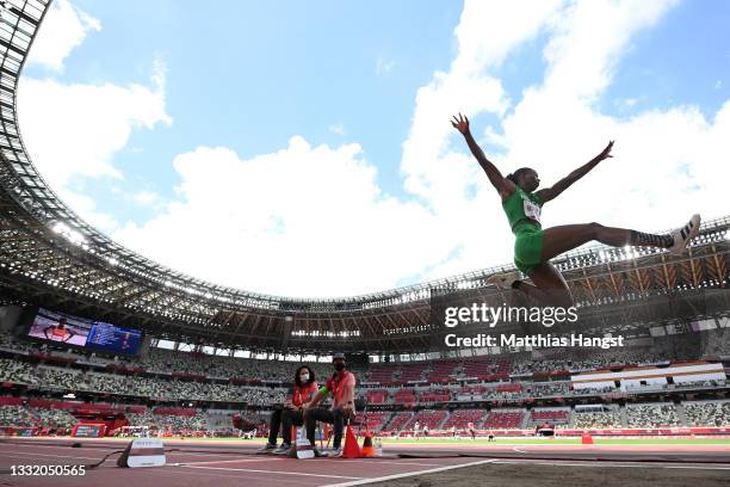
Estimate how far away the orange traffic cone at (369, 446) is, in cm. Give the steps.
Opposite edges: (368, 432), (368, 457)
True span ~ 39.9 cm
Span in pixels = 457 - 432 = 25 px
Focal length ~ 390 px
Distance from the camera = focal length * true span / span in pixels = 390 * 39.9 / 25 = 622.4 cm
